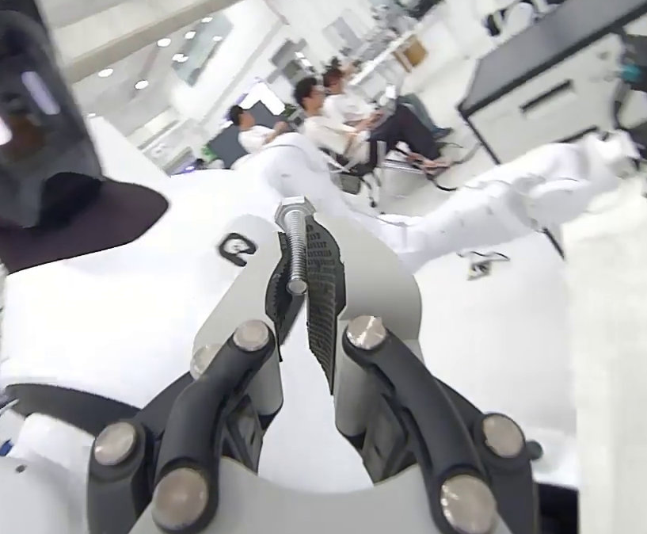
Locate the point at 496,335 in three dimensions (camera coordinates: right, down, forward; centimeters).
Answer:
(63.8, 26.2, 141.8)

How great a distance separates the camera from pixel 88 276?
0.309 meters

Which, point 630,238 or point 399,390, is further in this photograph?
point 630,238

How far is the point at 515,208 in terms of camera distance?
0.526m

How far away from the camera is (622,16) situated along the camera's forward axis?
636 millimetres

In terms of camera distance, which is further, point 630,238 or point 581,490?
point 630,238

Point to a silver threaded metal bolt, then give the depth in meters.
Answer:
[296, 242], 0.128 meters

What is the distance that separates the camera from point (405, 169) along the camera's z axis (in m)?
3.094

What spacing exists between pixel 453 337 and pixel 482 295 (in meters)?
0.221

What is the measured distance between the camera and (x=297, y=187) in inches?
19.57

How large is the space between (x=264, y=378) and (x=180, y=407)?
0.063ft

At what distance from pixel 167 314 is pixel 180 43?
6.797 meters

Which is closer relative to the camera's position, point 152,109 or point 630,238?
point 630,238

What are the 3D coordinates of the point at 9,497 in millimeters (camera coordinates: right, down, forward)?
(-214, 156, 255)

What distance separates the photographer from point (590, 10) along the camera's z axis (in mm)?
749

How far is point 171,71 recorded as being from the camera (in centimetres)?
583.6

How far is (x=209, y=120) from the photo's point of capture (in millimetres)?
5942

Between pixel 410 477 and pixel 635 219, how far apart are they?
0.712 m
